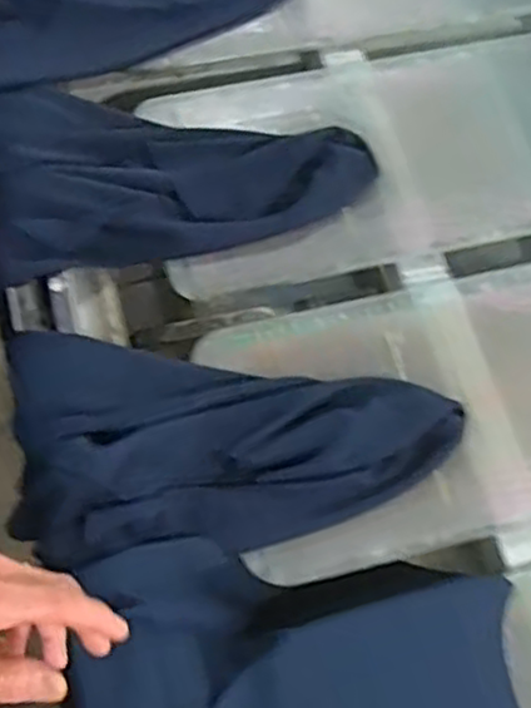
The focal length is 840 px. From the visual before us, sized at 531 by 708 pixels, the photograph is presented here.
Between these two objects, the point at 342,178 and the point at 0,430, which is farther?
the point at 0,430

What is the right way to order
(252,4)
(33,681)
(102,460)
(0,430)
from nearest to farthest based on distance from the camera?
(33,681) < (102,460) < (252,4) < (0,430)

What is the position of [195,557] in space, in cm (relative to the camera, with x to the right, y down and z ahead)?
(-4.8, 14.0, 58.0)

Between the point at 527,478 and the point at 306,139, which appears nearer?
the point at 527,478

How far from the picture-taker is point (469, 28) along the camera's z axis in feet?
2.643

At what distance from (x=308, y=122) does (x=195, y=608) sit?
416 millimetres

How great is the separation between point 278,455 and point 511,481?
172 millimetres

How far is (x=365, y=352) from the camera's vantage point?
2.141 feet

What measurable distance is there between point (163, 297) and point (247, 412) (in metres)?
0.953

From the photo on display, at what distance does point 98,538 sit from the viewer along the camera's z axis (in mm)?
546

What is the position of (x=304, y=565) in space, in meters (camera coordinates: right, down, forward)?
(0.027, 0.148, 0.592)

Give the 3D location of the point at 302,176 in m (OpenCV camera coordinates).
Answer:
(0.030, -0.146, 0.694)

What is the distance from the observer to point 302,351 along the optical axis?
0.653 metres

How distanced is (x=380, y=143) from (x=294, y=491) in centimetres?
32.5

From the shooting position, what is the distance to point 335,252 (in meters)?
0.695

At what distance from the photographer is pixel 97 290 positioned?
658 mm

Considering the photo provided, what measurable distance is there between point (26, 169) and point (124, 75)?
18.1 cm

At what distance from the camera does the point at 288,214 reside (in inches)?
27.20

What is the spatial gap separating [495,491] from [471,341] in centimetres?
11.6

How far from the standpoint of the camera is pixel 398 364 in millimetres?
651

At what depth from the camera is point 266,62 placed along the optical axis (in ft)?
2.547

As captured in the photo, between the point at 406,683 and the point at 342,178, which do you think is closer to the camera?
the point at 406,683

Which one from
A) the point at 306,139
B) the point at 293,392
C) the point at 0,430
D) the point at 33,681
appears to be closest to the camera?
the point at 33,681
